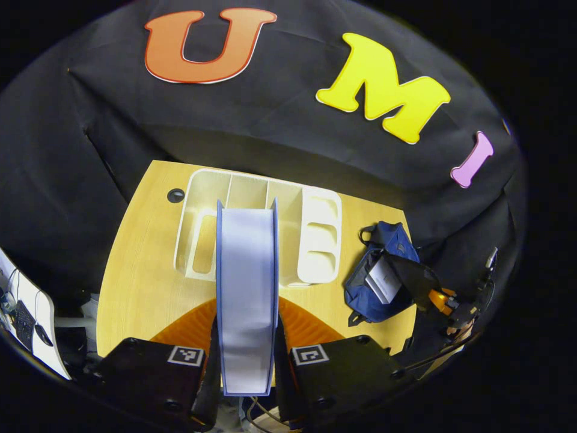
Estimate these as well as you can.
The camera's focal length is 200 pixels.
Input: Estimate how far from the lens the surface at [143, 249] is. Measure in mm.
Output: Around 370mm.
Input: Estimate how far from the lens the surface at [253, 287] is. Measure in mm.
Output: Around 108mm.
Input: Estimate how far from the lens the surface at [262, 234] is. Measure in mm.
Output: Around 118mm.
